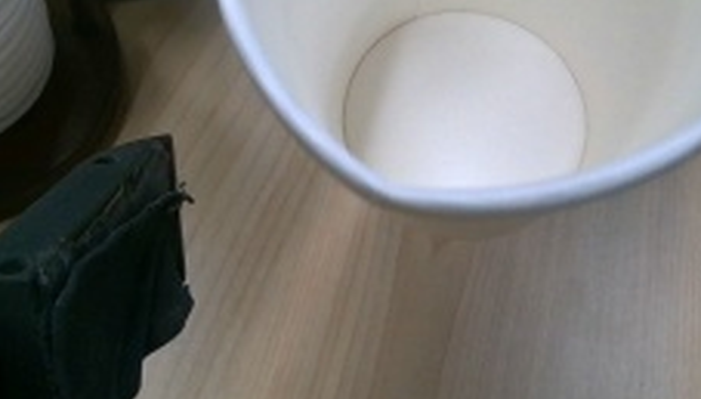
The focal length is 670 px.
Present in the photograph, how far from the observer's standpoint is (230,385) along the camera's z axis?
191 millimetres

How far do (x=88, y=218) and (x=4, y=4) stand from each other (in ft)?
0.40

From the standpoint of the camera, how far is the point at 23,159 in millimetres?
197

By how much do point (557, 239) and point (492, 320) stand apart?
1.56 inches

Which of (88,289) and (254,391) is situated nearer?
(88,289)

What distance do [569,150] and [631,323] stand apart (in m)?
0.10

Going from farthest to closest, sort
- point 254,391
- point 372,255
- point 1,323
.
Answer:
point 372,255 > point 254,391 > point 1,323

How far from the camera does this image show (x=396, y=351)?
0.20 m

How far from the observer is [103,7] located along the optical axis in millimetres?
222

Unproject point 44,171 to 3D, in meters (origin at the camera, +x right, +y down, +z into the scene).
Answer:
(-0.088, -0.008, 0.197)

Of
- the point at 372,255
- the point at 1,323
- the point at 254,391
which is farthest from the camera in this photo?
the point at 372,255

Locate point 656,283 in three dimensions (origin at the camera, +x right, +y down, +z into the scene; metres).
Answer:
(0.107, 0.029, 0.230)

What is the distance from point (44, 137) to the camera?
200 millimetres

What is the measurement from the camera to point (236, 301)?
0.20m

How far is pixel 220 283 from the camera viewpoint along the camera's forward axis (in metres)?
0.20

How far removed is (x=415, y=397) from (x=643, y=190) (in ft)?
0.39

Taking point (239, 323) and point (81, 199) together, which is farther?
point (239, 323)

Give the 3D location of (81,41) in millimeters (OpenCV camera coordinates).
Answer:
(-86, -51, 216)

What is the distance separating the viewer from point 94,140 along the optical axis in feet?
0.69

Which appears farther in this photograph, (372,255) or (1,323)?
(372,255)

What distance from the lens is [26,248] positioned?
0.07 m

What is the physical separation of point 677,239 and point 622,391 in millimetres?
64
